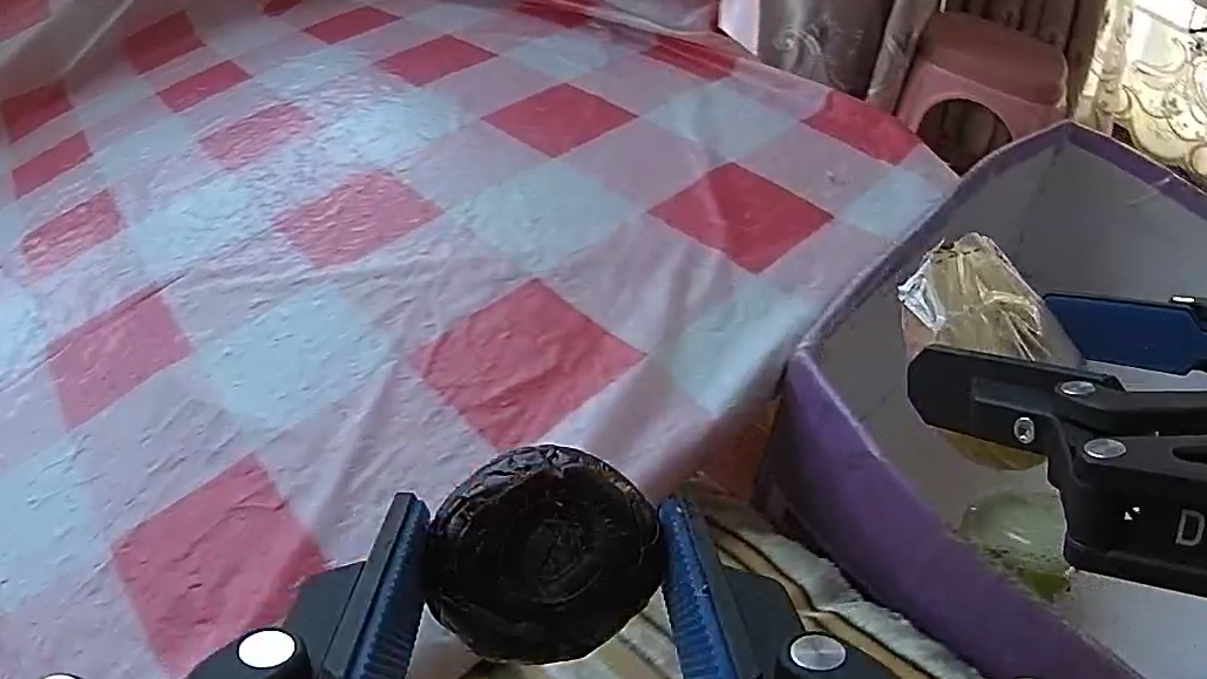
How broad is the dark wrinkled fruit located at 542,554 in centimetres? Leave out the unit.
3.9
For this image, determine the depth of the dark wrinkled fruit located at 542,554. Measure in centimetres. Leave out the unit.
11.3
